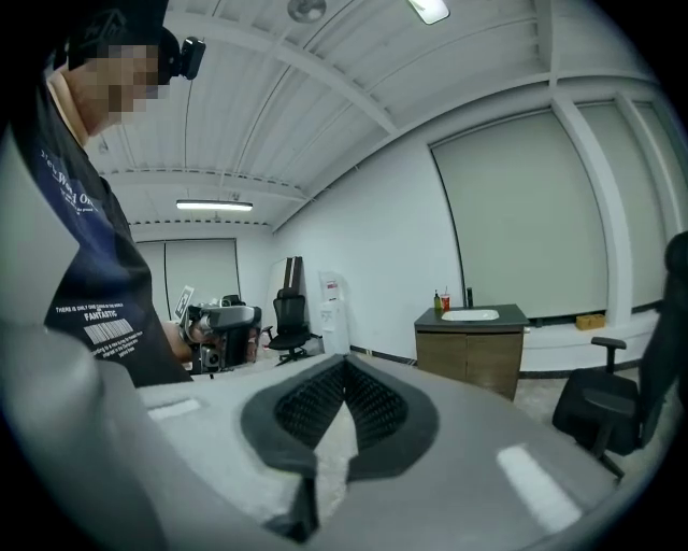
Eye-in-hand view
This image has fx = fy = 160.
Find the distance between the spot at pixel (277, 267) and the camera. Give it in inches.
127.3 in
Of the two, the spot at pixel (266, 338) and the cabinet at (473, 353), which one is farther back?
the spot at pixel (266, 338)
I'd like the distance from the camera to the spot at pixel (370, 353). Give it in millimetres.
2099 mm
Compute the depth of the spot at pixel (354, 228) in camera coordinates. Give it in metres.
2.146 m
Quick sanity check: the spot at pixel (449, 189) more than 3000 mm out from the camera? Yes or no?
no
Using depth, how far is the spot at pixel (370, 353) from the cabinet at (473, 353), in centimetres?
145.8 cm
